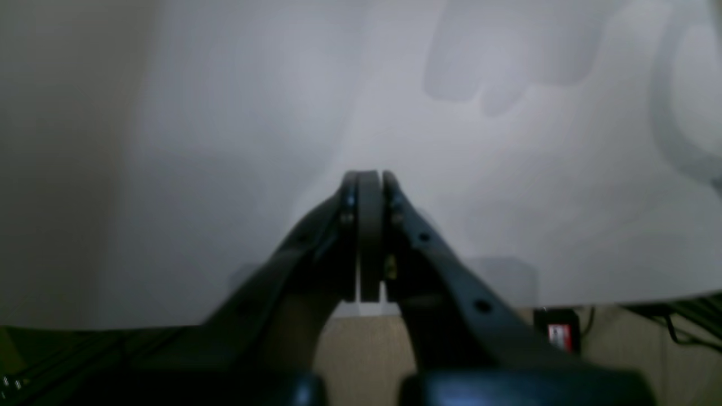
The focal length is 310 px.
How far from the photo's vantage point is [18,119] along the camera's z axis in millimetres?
199

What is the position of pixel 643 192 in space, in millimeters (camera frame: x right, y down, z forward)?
(139, -7, 152)

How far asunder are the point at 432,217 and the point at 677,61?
141 millimetres

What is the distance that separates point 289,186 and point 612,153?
17.1cm

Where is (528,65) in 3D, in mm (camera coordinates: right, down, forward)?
(82, -71, 154)

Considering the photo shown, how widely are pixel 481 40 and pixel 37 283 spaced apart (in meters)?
0.327

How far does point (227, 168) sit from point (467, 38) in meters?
0.150

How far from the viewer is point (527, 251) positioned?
16.3 centimetres

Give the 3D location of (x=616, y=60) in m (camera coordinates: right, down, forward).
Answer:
(0.123, -0.072, 0.149)

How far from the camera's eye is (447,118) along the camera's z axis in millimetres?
161

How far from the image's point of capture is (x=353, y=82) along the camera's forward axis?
0.540 ft

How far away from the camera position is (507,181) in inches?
6.32

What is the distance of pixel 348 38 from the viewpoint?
16.3 centimetres

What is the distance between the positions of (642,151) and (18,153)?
37.6cm

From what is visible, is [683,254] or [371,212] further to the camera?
[683,254]

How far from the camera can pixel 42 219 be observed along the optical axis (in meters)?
0.205

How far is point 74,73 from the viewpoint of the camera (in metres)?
0.189

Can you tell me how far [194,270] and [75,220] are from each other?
3.60 inches

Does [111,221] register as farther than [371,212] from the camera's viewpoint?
Yes

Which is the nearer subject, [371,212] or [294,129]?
[371,212]

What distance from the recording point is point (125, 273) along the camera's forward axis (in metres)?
0.199
